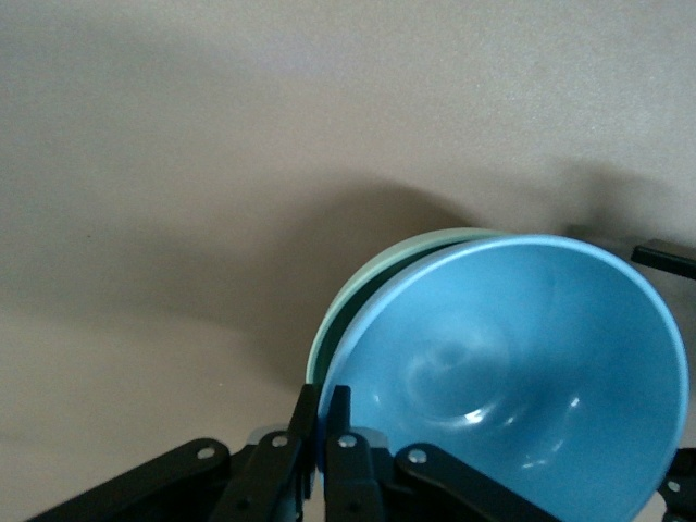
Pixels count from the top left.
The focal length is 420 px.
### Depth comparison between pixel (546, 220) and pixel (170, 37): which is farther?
pixel (546, 220)

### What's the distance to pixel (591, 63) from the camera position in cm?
about 18.0 cm

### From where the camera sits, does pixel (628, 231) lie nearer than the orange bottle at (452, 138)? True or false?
orange bottle not found

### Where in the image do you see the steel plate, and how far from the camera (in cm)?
not in the image

